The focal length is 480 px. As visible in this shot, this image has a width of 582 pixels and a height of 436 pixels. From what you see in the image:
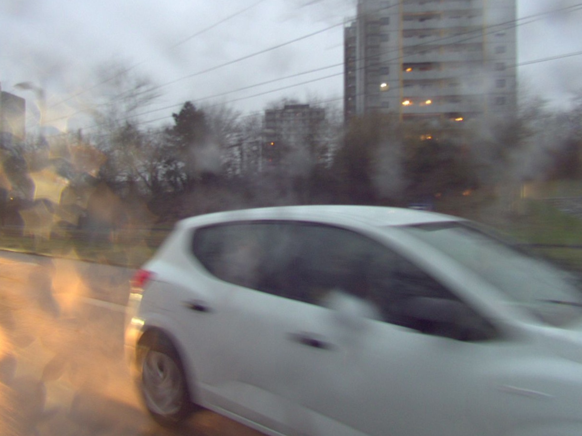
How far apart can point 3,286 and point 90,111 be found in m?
6.47

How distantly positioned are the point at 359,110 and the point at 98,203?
54.6m

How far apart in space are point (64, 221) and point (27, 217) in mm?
13213

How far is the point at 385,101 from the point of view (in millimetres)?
8964

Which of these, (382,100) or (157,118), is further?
(157,118)

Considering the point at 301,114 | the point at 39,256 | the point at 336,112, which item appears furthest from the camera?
the point at 301,114

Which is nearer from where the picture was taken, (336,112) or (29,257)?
(29,257)

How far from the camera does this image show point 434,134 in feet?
150

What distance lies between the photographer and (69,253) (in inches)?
606

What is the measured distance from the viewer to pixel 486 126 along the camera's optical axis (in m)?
45.7

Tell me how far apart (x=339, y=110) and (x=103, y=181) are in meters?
48.7

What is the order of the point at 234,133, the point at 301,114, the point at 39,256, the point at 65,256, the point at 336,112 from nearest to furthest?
1. the point at 65,256
2. the point at 39,256
3. the point at 336,112
4. the point at 301,114
5. the point at 234,133

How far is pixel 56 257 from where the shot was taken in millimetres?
15103

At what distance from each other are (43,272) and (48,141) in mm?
35798

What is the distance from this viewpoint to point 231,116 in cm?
4671

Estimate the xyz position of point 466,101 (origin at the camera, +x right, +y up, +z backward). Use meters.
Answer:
(29.18, 18.94, -80.49)

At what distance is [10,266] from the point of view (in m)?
13.2

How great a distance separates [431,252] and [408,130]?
4217cm

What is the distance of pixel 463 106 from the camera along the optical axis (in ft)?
264

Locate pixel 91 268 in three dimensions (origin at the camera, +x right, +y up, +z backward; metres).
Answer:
(-5.45, -1.34, -12.88)

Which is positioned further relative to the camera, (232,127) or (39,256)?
(232,127)

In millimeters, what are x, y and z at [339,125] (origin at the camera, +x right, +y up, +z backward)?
(2416, 4474, -23864)

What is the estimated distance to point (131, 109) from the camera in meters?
14.7
